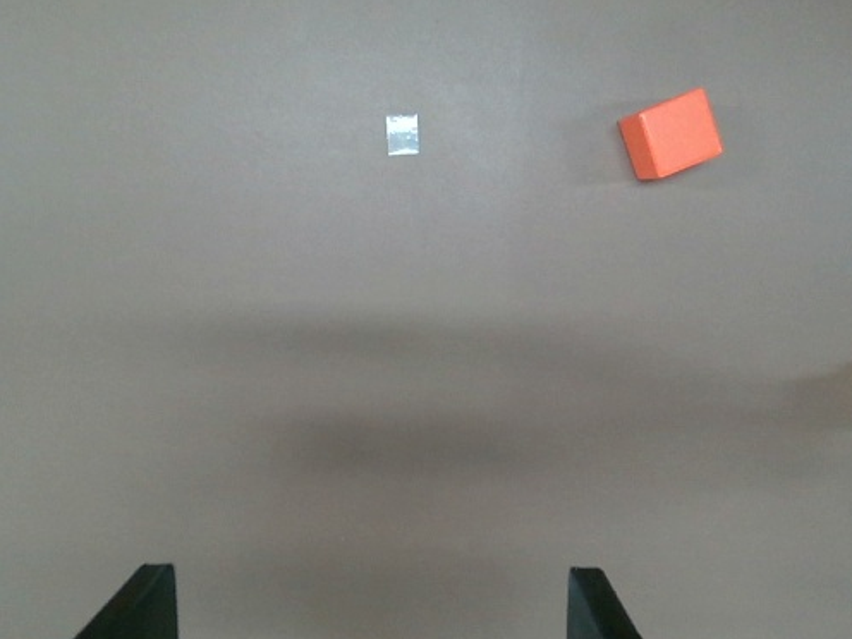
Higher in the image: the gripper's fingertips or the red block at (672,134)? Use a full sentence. The red block at (672,134) is higher in the image.
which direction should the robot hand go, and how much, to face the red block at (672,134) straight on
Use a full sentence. To aim the arm at the red block at (672,134), jog it 7.6 in right and 6.8 in up.
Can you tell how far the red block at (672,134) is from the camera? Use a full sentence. By my estimate, the red block at (672,134) is 18.6 in from the camera.
